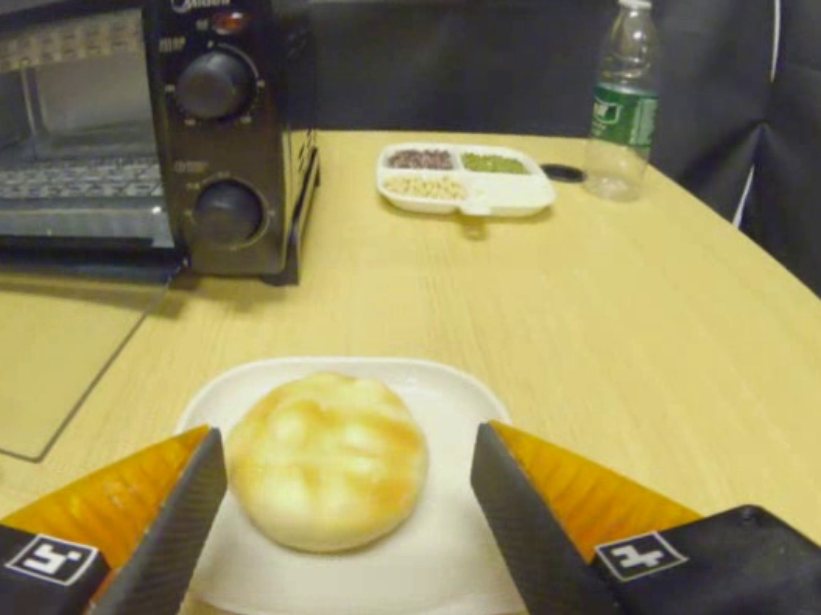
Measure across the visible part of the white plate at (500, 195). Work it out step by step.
Physical size ≈ 15.9 cm
Edges: (376, 173), (550, 185)
Size in the image = √((550 - 376)² + (185 - 173)²) = 174 px
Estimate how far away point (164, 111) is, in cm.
24.5
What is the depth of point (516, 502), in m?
0.10
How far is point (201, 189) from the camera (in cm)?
27.8
